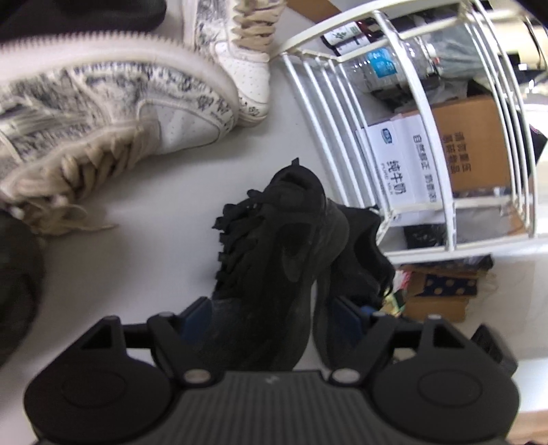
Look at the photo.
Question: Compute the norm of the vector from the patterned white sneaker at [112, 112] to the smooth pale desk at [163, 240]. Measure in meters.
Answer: I get 0.134 metres.

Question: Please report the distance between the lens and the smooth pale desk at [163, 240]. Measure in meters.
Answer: Roughly 0.227 metres from the viewpoint.

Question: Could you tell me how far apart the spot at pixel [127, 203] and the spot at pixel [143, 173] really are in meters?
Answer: approx 0.033 metres

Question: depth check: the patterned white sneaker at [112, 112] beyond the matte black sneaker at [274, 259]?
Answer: no

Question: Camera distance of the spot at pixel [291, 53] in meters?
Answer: Roughly 0.351 metres from the viewpoint.

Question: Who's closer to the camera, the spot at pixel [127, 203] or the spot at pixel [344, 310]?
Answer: The nearer one is the spot at pixel [344, 310].

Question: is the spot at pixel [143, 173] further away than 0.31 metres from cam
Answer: no

